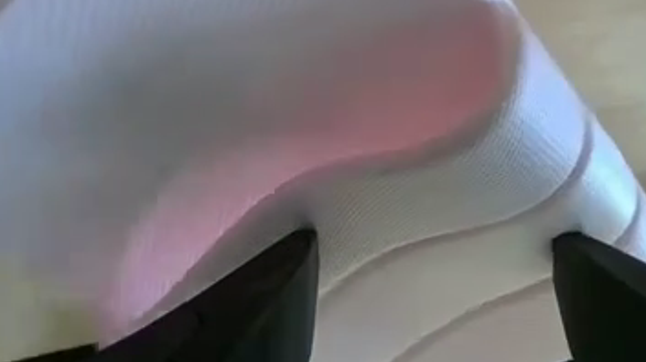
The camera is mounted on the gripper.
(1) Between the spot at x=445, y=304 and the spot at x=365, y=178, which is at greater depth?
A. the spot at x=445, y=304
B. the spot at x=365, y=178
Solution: A
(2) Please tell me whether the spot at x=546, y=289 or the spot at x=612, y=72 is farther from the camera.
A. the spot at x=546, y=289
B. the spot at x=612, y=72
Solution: B
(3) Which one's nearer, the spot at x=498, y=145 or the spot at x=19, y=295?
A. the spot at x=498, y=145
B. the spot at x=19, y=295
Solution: A
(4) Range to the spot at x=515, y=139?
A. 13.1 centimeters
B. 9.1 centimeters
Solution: B
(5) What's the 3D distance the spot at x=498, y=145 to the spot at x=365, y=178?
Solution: 2.2 centimeters
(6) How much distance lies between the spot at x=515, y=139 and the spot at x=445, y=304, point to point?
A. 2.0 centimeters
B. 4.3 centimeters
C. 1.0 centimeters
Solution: B
